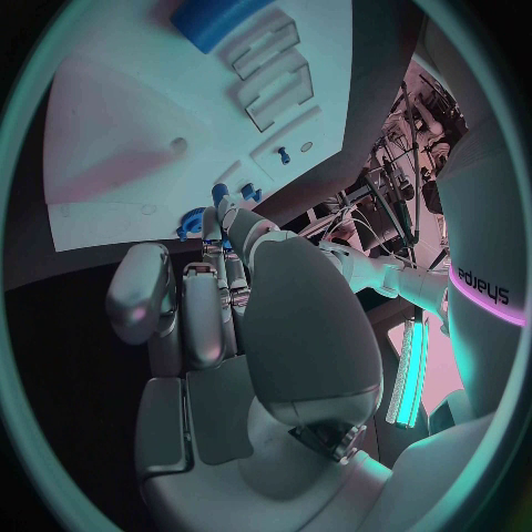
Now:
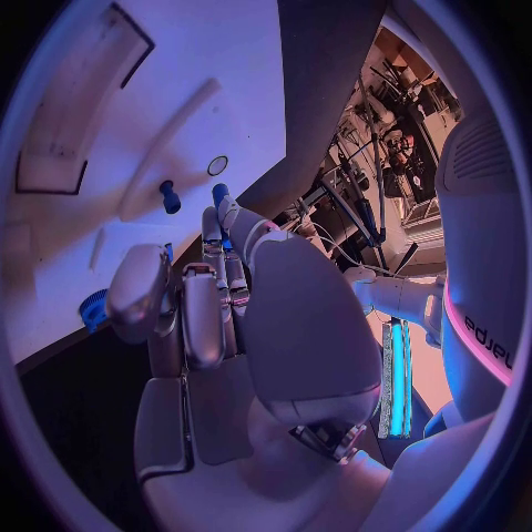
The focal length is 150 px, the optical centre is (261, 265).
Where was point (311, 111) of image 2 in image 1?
[360, 123]
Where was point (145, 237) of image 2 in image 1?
[251, 179]
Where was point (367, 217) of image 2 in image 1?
[403, 218]
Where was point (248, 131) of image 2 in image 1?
[323, 131]
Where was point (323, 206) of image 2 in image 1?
[365, 205]
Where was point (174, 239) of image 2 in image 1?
[261, 189]
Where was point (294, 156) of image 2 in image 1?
[346, 150]
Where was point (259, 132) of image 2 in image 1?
[329, 132]
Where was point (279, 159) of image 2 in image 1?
[336, 151]
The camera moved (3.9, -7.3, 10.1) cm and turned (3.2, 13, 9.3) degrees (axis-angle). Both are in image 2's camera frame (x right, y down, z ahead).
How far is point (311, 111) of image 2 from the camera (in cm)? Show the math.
Match in image 1: (360, 123)
Lens distortion: too large to triangulate
Estimated depth ≈ 14.8 cm
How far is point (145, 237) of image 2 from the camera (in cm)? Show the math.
Match in image 1: (251, 179)
Lens distortion: too large to triangulate
Estimated depth ≈ 13.8 cm
